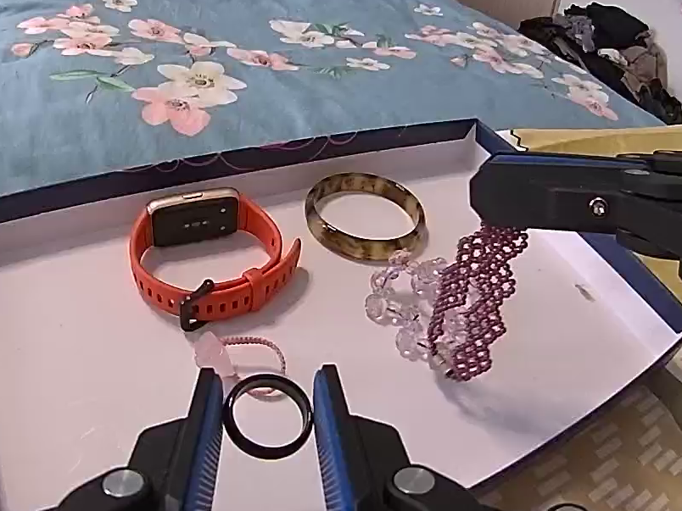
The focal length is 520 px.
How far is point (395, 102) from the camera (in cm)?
53.7
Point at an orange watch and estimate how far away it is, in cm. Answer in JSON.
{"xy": [205, 214], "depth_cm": 23.5}
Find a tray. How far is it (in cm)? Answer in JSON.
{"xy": [58, 368], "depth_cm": 18.8}
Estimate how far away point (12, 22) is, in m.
0.612
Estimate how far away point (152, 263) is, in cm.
23.3
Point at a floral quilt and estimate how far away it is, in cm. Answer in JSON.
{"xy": [163, 12], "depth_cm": 76.3}
